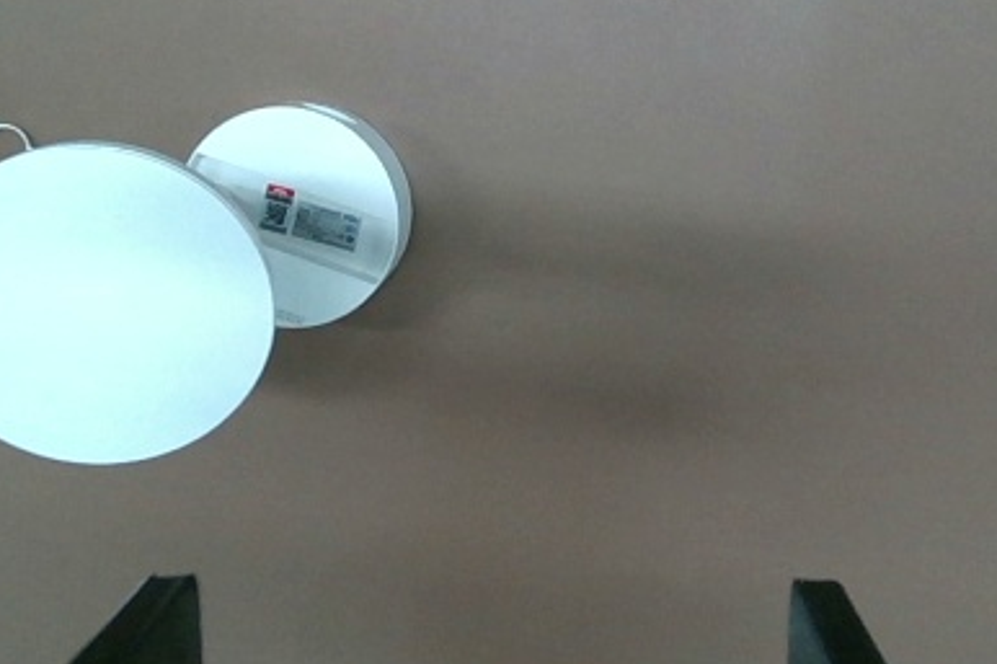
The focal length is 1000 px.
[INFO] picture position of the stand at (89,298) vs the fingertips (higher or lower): higher
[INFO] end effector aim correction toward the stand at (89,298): left: 151 mm and up: 21 mm
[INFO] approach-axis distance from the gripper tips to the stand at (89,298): 177 mm
